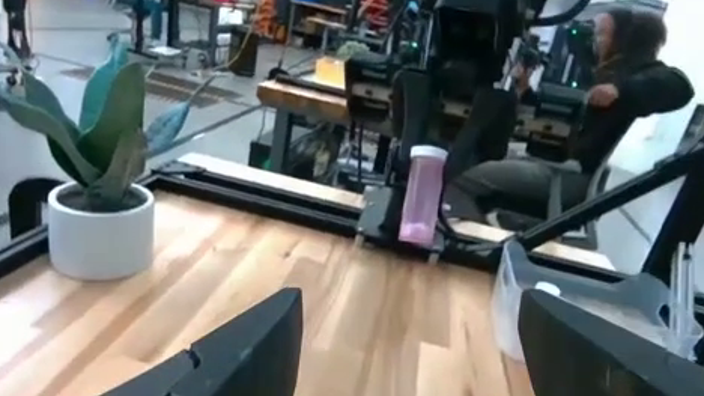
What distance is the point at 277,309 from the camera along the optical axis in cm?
9.1

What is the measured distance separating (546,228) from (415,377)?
319 mm

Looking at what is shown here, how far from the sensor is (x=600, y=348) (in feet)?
0.236

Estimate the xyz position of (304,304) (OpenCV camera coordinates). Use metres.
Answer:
(-0.052, 0.120, 0.541)

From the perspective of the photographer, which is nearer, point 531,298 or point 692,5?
point 531,298

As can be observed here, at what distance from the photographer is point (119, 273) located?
0.522 m

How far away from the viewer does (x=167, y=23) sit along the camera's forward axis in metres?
5.134

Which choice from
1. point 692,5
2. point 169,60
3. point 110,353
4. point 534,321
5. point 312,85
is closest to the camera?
point 534,321

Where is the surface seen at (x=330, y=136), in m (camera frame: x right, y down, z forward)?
(-0.113, -0.326, 2.639)

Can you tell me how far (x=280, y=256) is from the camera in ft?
2.070

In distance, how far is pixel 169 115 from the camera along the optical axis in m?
0.531

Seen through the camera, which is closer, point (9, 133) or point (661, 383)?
point (661, 383)

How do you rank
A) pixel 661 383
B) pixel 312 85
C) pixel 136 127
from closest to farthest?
pixel 661 383, pixel 136 127, pixel 312 85

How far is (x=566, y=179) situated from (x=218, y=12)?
13.959ft

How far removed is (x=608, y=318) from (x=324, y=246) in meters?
0.379

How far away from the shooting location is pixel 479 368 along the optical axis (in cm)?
48.9

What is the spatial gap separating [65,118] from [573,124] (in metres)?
0.434

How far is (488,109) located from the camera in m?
0.365

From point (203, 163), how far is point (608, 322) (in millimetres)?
861

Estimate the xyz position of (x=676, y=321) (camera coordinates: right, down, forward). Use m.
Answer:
(0.367, 0.139, 0.522)

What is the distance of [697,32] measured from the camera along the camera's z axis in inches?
170.03

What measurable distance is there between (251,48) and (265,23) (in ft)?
0.918

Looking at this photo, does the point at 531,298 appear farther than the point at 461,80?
No
